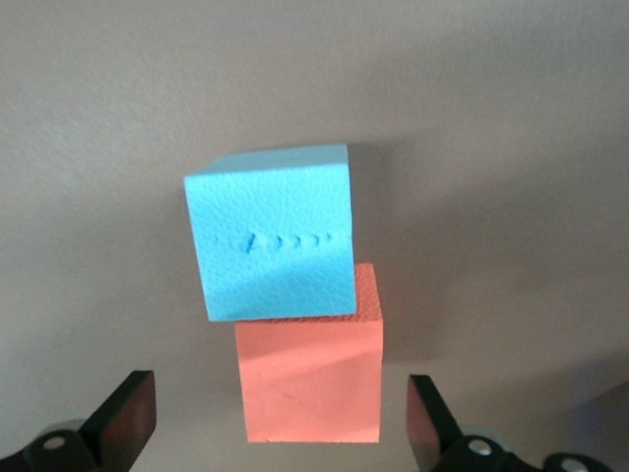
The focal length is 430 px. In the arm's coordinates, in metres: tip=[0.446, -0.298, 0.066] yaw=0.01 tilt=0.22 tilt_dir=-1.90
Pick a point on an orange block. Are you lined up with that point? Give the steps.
Orange block: pixel (309, 370)
Going straight down, the gripper lands at: (287, 370)
Gap right in the picture ≈ 0.009 m
Gap up in the picture ≈ 0.000 m
Picture right, in the arm's axes = (cos(yaw), sin(yaw)) = (cos(0.01), sin(0.01)) = (1.000, 0.010)
Picture up, in the arm's axes = (-sin(yaw), cos(yaw)) = (-0.010, 1.000)
Move = gap right × picture right + gap up × picture up = 0.009 × (1.000, 0.010) + 0.000 × (-0.010, 1.000) = (0.009, 0.000) m
New position = tip + move = (0.446, -0.298) + (0.009, 0.000) = (0.455, -0.298) m
Length of the move = √(0.009² + 0.000²) = 0.009 m
Lined up (within 0.02 m)? 0.009 < 0.02, so yes
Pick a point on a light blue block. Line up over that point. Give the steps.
Light blue block: pixel (269, 212)
Going straight down, the gripper lands at: (287, 370)
Gap right in the picture ≈ -0.003 m
Gap up in the picture ≈ 0.069 m
Picture right, in the arm's axes = (cos(yaw), sin(yaw)) = (cos(0.01), sin(0.01)) = (1.000, 0.010)
Picture up, in the arm's axes = (-sin(yaw), cos(yaw)) = (-0.010, 1.000)
Move = gap right × picture right + gap up × picture up = -0.003 × (1.000, 0.010) + 0.069 × (-0.010, 1.000) = (-0.004, 0.069) m
New position = tip + move = (0.446, -0.298) + (-0.004, 0.069) = (0.442, -0.229) m
Length of the move = √((-0.004)² + 0.069²) = 0.069 m
Lined up before the move (within 0.02 m)? 0.069 ≥ 0.02, so no
